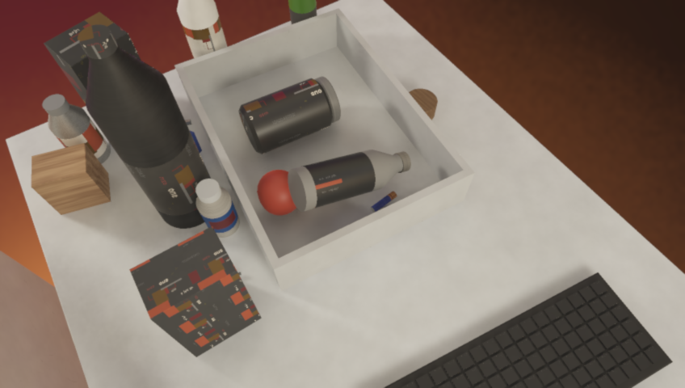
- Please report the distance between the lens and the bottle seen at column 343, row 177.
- approx. 24.2 inches
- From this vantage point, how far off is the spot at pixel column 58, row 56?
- approx. 24.9 inches
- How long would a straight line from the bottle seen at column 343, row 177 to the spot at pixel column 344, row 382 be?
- approx. 10.1 inches
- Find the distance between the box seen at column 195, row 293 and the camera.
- approx. 18.2 inches
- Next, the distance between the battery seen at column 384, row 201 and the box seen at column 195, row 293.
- approx. 12.5 inches
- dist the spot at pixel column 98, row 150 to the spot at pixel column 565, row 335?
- approx. 28.2 inches
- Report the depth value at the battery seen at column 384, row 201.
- approx. 27.1 inches
